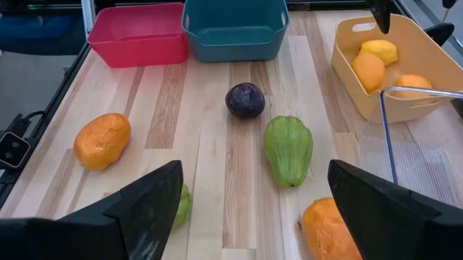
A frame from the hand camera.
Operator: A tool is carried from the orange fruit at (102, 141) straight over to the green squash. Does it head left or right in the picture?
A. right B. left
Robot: A
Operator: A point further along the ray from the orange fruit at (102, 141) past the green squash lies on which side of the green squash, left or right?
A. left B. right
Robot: B
